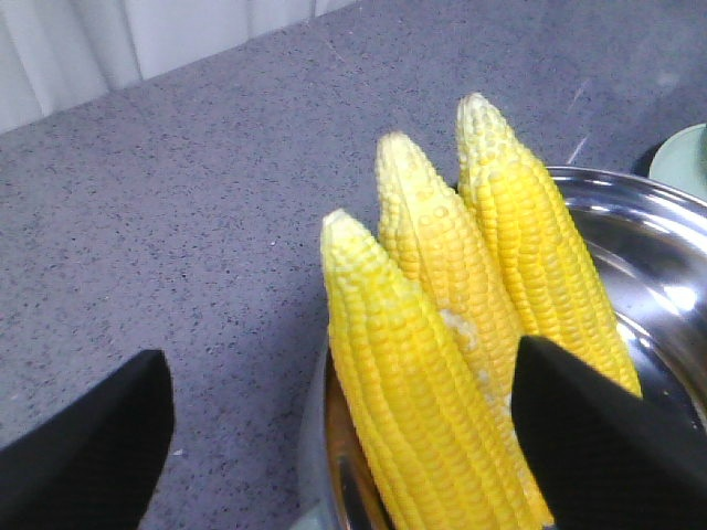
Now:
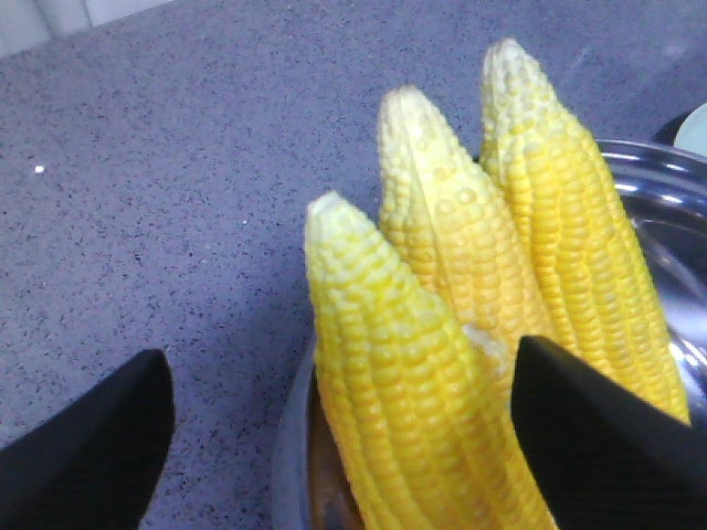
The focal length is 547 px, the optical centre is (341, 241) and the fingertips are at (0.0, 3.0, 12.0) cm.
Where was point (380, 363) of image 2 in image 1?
[374, 328]
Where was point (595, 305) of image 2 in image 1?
[551, 297]
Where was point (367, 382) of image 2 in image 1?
[365, 343]
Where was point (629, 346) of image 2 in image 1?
[580, 330]
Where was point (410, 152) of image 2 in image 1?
[399, 180]
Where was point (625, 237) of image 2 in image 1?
[573, 243]
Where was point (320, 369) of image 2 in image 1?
[332, 338]
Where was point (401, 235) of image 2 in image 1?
[394, 243]
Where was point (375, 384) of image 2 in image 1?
[370, 344]
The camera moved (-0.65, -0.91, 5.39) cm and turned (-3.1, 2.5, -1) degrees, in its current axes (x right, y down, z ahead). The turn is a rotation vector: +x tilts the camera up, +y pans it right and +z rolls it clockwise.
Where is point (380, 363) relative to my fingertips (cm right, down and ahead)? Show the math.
Match in image 1: (374, 328)
Lens distortion: small
With the camera's turn undone = (374, 328) rotated by (3.1, -2.5, 1) degrees = (349, 298)
Disparity in y = 298 − 363 = -65 px
Pixels from centre = 298 − 241 = 57 px
Depth = (focal length × move down − pixels from centre × move ahead) ÷ disparity = (547 × (-0.91) − 57 × 5.39) ÷ (-65) = (-497.77 − 307.23) ÷ (-65) = -805 ÷ (-65) = 12.4 cm
Right of the camera = (x − centre x) × depth ÷ focal length = (380 − 341) × 12.4 ÷ 547 = 0.9 cm
Down from the camera = (y − centre y) × depth ÷ focal length = (363 − 241) × 12.4 ÷ 547 = 2.8 cm
Offset = (right, down, depth) − fingertips = (0.9, 2.8, 12.4) − (0.0, 3.0, 12.0) = (0.9, -0.2, 0.4) cm
Between the fingers? yes
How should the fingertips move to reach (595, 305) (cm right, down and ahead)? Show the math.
Match in image 1: (551, 297)
Lens distortion: small
With the camera's turn undone = (551, 297) rotated by (3.1, -2.5, 1) degrees = (523, 270)
Disparity in x = 523 − 595 = -72 px
Pixels from centre = 523 − 341 = 182 px
Depth = (focal length × move right − pixels from centre × move ahead) ÷ disparity = (547 × (-0.65) − 182 × 5.39) ÷ (-72) = (-355.55 − 980.98) ÷ (-72) = -1336.53 ÷ (-72) = 18.6 cm
Right of the camera = (x − centre x) × depth ÷ focal length = (595 − 341) × 18.6 ÷ 547 = 8.6 cm
Down from the camera = (y − centre y) × depth ÷ focal length = (305 − 241) × 18.6 ÷ 547 = 2.2 cm
Offset = (right, down, depth) − fingertips = (8.6, 2.2, 18.6) − (0.0, 3.0, 12.0) = (8.6, -0.8, 6.6) cm
Between the fingers? no
